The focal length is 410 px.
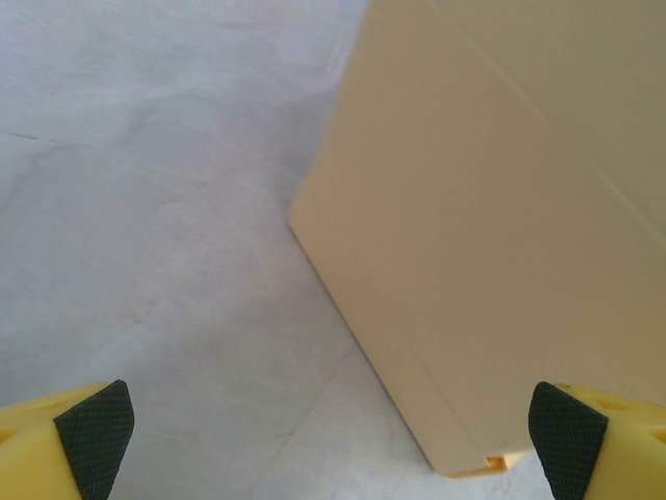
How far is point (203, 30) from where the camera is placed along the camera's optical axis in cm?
31.0

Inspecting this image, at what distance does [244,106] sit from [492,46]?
20.3 cm

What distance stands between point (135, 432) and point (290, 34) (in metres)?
0.330

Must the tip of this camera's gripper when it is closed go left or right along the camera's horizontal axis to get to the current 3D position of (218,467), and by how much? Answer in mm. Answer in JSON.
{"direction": "left", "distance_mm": 43}

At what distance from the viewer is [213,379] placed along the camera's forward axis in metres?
0.173

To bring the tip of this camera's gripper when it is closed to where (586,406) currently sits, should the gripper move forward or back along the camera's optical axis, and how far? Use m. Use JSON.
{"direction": "back", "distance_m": 0.018}

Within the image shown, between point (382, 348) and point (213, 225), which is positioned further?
point (213, 225)

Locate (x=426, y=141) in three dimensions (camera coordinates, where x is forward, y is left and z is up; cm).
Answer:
(13.3, -3.2, 3.6)

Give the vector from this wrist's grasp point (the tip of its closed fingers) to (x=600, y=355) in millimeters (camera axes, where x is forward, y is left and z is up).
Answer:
(14, -72, 8)

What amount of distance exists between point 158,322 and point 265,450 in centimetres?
7.1

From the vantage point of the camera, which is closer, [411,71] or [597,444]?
[597,444]

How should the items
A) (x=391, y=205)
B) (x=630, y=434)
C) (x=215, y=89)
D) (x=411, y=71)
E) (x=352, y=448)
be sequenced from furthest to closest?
(x=215, y=89) > (x=352, y=448) > (x=391, y=205) > (x=411, y=71) > (x=630, y=434)

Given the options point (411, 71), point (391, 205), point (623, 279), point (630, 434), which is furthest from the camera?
point (391, 205)

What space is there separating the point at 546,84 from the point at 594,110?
0.013 metres

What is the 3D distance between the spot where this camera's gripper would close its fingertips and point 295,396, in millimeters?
95

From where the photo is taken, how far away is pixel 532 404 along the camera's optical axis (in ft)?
0.301

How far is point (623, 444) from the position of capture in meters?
0.065

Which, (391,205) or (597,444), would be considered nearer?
(597,444)

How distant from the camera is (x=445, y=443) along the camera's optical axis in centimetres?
17.2

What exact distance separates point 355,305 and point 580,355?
0.103 metres

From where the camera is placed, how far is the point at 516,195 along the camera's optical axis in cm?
11.3

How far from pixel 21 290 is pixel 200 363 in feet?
0.254

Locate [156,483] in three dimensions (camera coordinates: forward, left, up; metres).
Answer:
(0.145, 0.061, -0.083)

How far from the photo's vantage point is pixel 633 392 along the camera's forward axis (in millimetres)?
103

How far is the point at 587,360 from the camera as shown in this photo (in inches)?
4.35

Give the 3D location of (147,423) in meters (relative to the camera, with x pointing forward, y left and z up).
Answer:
(0.155, 0.069, -0.066)

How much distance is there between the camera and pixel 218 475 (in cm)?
15.4
